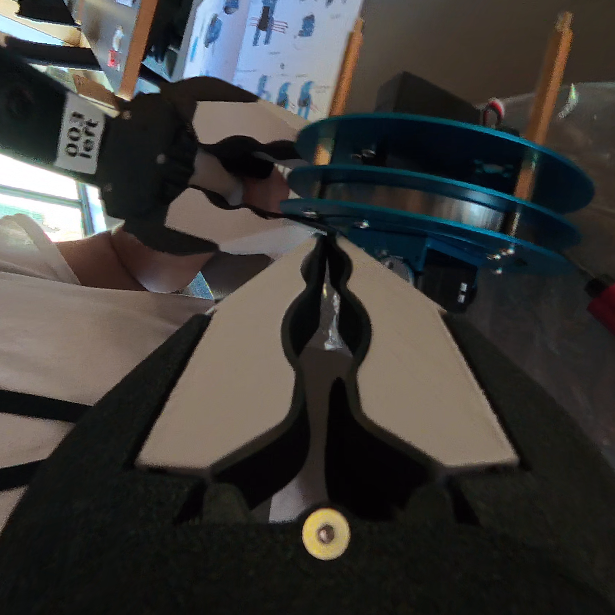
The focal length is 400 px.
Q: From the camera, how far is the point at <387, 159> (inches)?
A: 5.2
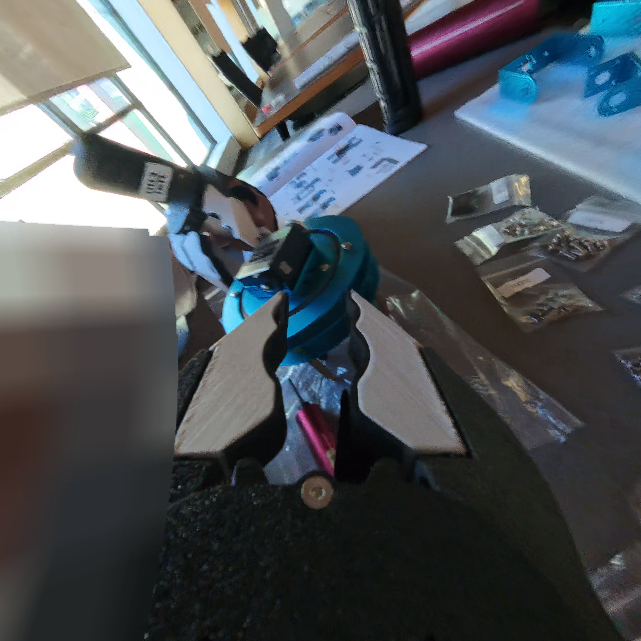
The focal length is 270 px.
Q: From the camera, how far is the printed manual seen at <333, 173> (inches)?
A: 17.0
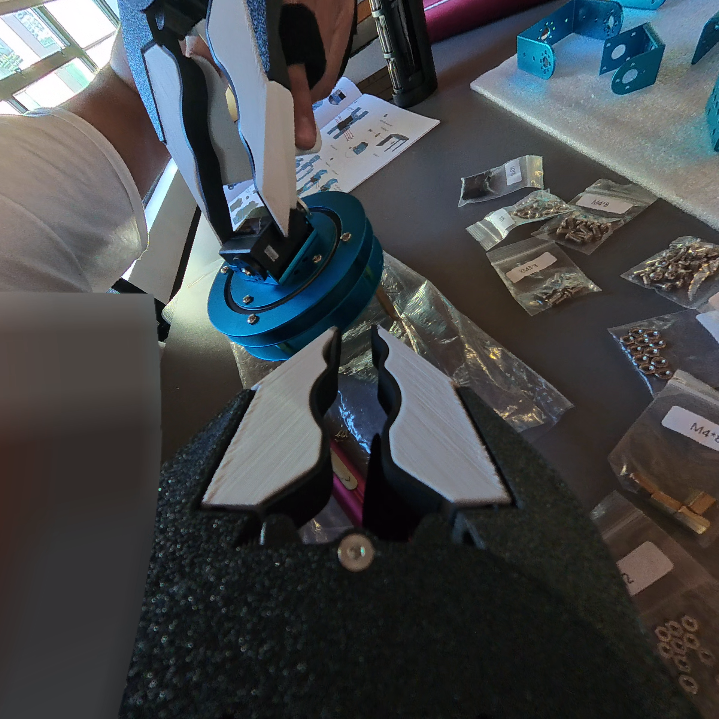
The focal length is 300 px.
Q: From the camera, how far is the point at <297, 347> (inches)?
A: 6.7
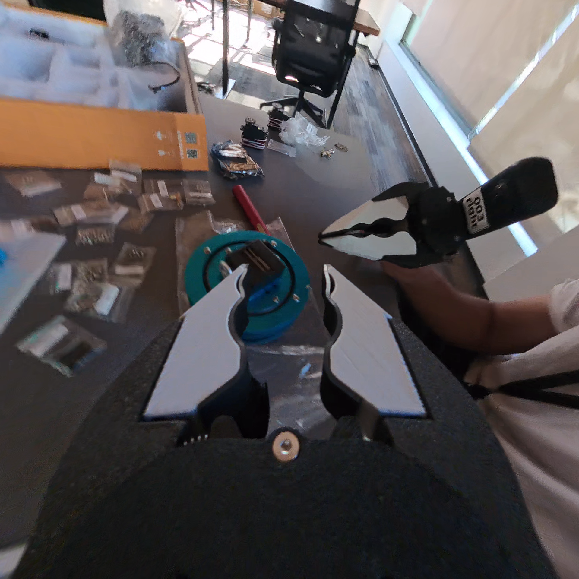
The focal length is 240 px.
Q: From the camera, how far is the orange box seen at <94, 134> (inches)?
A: 12.9
